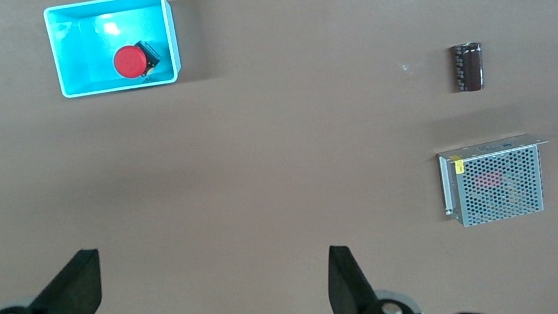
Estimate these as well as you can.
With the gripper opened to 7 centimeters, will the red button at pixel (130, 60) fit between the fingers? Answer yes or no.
Yes
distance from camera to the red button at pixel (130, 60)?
45.7 centimeters
